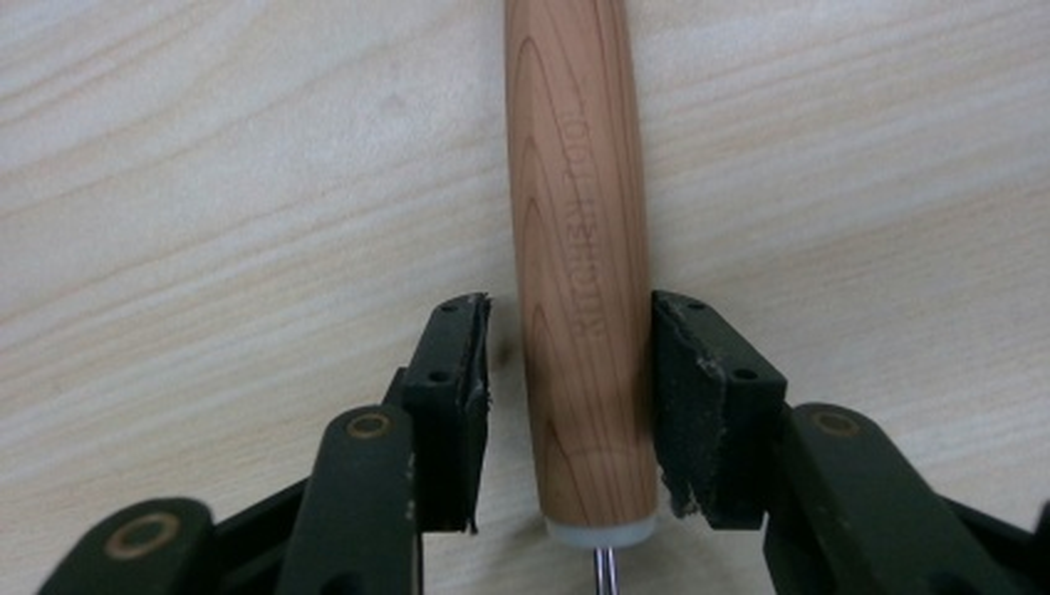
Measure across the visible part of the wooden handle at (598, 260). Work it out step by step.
Real size ≈ 2.2 cm
Edge pixels: (519, 266), (647, 257)
Apparent size = sqrt((647 - 519)^2 + (266 - 257)^2) = 128 px
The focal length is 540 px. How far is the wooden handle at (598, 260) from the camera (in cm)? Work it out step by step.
Distance from the camera = focal length * real size / apparent size = 540 * 2.2 / 128 = 9.3 cm
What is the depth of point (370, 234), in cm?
12.1
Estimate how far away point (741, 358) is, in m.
0.074
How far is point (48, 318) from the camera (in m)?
0.127
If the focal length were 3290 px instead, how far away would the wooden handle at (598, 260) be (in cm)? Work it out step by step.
Distance from the camera = focal length * real size / apparent size = 3290 * 2.2 / 128 = 56.5 cm
